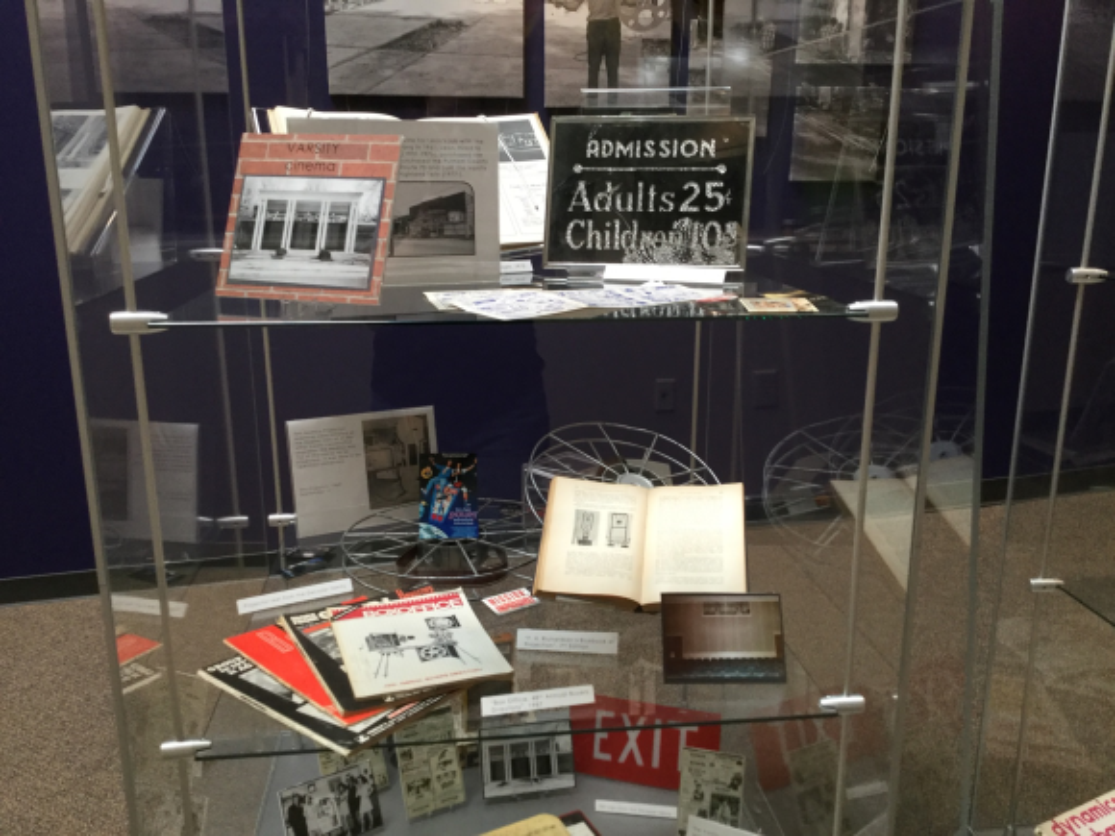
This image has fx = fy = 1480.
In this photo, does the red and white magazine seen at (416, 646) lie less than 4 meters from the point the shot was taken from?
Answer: Yes
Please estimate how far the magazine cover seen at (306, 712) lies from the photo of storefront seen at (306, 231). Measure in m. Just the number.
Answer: 0.70
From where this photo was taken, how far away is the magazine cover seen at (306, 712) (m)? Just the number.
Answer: 2.17
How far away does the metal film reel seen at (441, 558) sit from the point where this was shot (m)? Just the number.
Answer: 2.48
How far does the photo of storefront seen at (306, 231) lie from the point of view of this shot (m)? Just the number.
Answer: 2.07
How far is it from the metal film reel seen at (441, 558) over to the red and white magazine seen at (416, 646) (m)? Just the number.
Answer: 0.27
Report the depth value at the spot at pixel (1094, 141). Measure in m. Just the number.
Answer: 2.56
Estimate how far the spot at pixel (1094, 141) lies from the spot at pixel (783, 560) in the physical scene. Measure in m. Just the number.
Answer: 0.93
